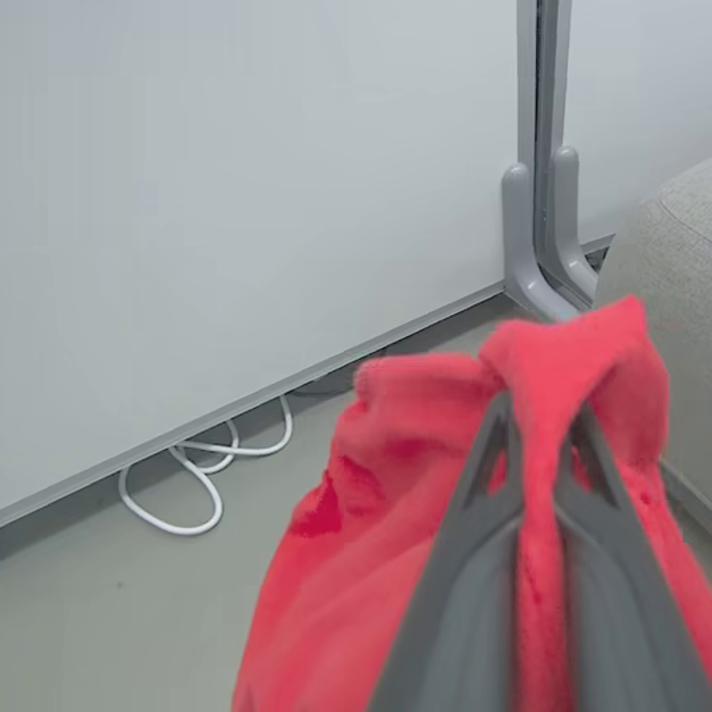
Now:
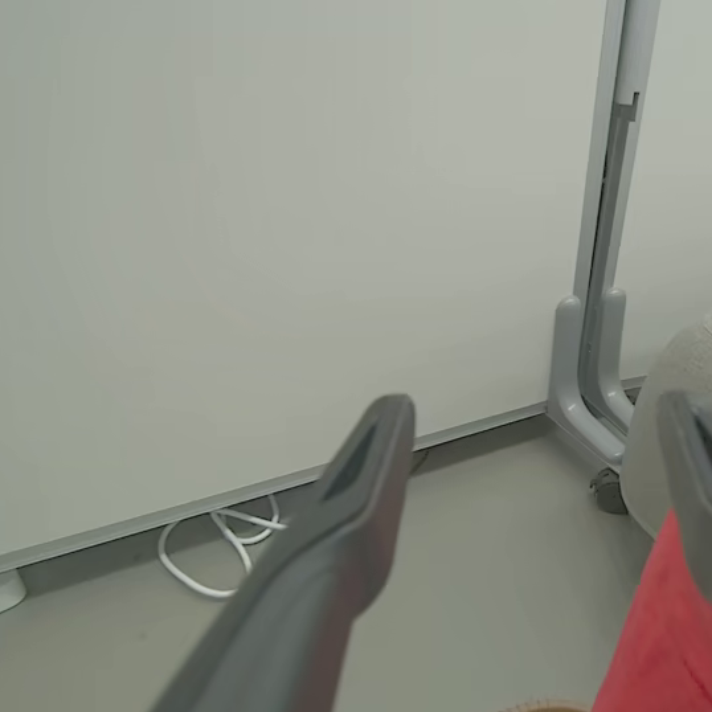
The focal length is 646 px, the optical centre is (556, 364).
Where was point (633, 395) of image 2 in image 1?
[595, 262]
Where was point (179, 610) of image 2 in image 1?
[151, 552]
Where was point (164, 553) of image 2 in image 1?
[126, 495]
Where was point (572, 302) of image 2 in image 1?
[518, 170]
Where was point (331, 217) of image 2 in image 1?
[215, 115]
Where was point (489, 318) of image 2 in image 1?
[426, 202]
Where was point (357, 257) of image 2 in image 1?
[258, 157]
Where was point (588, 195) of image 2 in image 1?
[521, 42]
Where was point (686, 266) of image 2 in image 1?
[642, 110]
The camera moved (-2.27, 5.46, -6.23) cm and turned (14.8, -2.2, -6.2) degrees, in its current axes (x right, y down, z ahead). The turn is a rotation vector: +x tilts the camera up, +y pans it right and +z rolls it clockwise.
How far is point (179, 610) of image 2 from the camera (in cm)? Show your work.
Match in image 1: (151, 552)
Lens distortion: too large to triangulate
Depth ≈ 67.1 cm
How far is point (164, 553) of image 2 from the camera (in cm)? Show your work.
Match in image 1: (126, 495)
Lens distortion: too large to triangulate
Depth ≈ 72.9 cm
